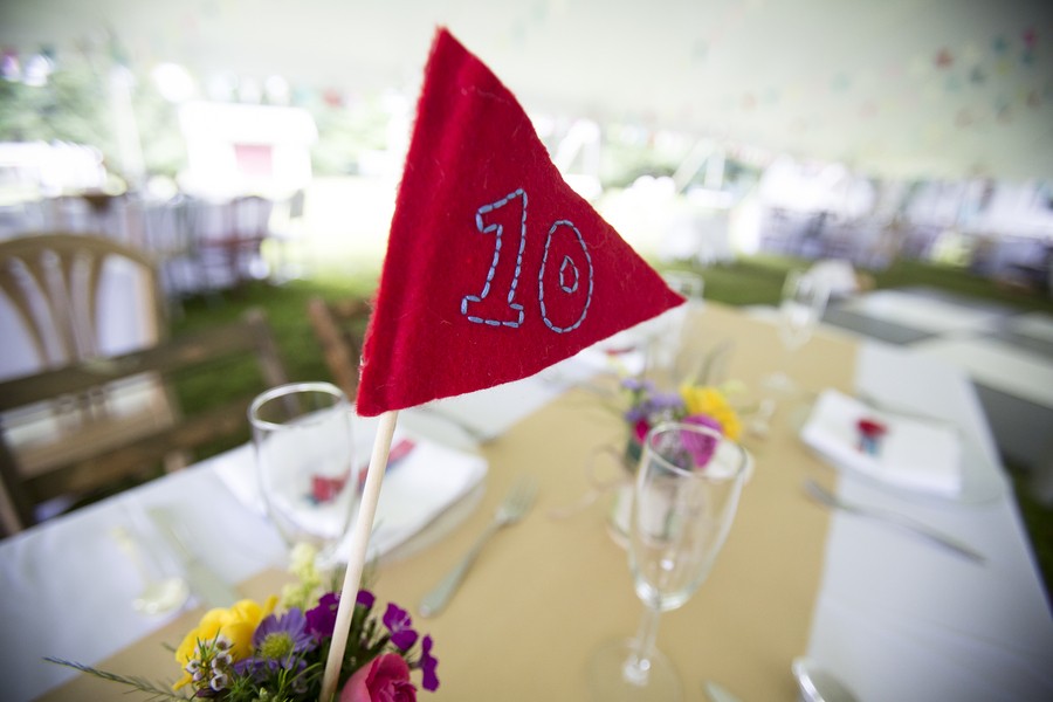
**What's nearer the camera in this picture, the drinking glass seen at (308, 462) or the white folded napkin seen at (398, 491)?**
The drinking glass is the nearer one.

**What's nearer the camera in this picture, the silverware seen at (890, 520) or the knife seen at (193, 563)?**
The knife is the nearer one.

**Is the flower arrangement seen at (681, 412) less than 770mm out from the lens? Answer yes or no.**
Yes

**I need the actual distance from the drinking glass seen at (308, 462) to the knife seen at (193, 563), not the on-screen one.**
approx 127mm

